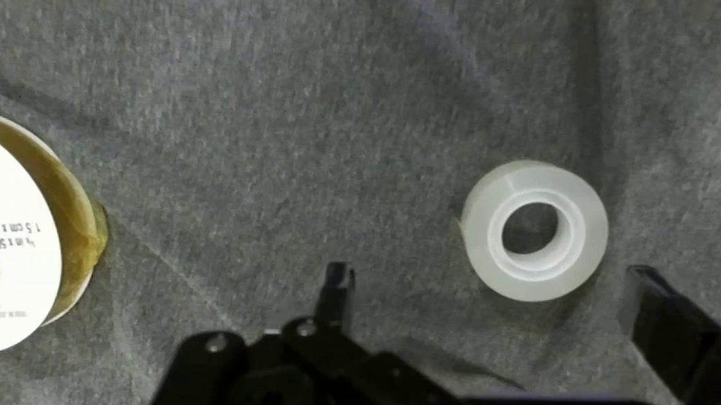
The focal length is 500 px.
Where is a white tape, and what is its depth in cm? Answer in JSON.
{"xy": [536, 279], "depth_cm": 20.2}
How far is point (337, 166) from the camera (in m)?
0.208
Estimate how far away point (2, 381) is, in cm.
24.2
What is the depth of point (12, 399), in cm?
24.4
